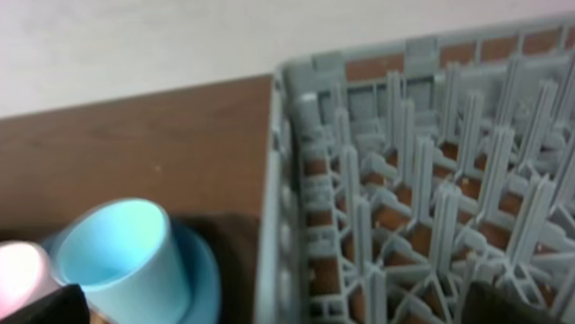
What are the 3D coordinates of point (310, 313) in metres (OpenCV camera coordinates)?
(0.016, 0.108, 0.272)

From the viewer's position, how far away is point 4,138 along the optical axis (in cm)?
62.7

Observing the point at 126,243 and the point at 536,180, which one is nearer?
the point at 536,180

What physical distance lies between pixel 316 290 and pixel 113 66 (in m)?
0.515

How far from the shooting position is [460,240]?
30.4cm

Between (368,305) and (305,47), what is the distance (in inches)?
17.70

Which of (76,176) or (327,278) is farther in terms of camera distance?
(76,176)

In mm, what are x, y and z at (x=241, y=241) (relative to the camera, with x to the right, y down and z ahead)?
(-44, 74, 356)

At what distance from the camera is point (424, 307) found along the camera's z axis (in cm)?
25.6

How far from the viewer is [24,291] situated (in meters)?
0.255

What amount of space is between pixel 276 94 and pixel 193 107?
0.263 meters

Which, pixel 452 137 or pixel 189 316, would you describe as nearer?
pixel 189 316

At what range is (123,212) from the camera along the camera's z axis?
28.1 cm

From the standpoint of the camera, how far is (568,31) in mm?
394

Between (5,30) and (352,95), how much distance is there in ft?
1.831

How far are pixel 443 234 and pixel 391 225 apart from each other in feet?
0.222

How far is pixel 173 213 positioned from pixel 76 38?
1.239ft

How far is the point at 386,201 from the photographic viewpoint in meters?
0.351

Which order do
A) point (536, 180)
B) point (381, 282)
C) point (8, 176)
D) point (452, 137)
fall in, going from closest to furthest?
point (381, 282) < point (536, 180) < point (452, 137) < point (8, 176)

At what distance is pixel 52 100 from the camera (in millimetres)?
662

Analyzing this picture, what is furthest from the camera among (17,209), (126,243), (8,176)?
(8,176)

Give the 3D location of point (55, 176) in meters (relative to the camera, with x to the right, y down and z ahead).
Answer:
(-0.314, 0.020, 0.502)

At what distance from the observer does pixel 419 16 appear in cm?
56.0
